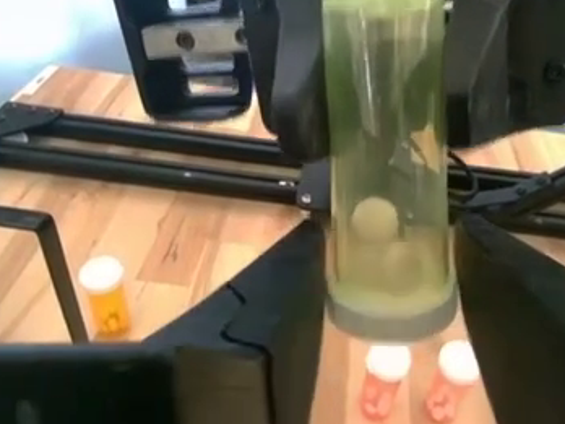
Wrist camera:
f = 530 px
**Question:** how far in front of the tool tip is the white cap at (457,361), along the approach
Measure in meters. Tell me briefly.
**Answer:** Still 0.166 m.

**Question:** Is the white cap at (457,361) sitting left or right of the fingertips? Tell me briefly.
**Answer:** Right, as far as I can tell.

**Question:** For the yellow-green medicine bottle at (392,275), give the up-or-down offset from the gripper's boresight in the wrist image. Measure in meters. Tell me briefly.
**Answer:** Moving 0.001 m down aligns it.

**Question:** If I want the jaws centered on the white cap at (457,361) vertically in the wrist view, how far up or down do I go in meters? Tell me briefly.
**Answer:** Nudge it 0.180 m down.

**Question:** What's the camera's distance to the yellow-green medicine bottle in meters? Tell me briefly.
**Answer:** Maybe 0.100 m.

